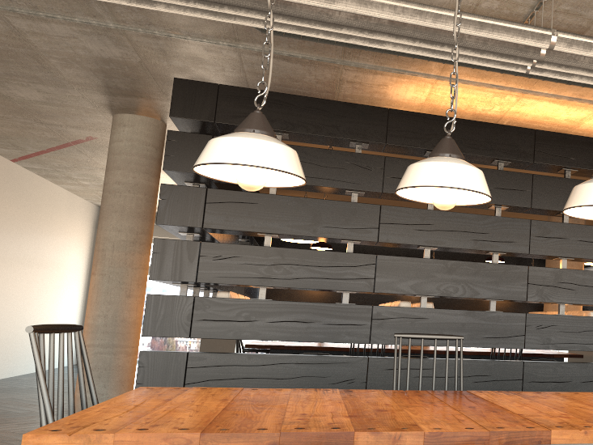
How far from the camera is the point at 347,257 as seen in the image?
5.26 meters

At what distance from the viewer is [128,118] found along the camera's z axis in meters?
8.08

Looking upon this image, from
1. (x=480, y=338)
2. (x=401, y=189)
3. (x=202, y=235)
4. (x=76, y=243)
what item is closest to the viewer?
(x=401, y=189)

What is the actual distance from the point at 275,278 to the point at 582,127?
3.30 meters

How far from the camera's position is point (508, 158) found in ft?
17.5

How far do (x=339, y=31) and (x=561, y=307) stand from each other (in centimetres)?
289

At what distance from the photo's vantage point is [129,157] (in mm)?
8019

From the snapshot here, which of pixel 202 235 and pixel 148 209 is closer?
pixel 202 235

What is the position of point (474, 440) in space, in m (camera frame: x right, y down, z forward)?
(0.47, 0.61, 1.84)

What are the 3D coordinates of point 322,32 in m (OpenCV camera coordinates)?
(0.15, -1.11, 4.16)

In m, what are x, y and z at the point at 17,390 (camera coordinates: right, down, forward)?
(-3.34, 2.17, 10.42)

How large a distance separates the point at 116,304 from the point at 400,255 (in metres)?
4.60

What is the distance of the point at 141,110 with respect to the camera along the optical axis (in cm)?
788

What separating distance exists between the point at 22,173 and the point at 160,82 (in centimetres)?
584

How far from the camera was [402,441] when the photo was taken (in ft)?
6.05

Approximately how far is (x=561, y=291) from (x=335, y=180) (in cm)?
200

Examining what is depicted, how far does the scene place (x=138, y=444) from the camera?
1864 millimetres

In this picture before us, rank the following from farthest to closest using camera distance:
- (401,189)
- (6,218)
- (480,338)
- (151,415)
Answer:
(6,218), (480,338), (401,189), (151,415)

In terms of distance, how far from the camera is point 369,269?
5.24 m

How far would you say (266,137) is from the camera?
2.44 m

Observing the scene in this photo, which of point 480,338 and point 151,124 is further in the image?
point 151,124

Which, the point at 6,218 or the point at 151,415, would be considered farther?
the point at 6,218

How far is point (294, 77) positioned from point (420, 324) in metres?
2.40
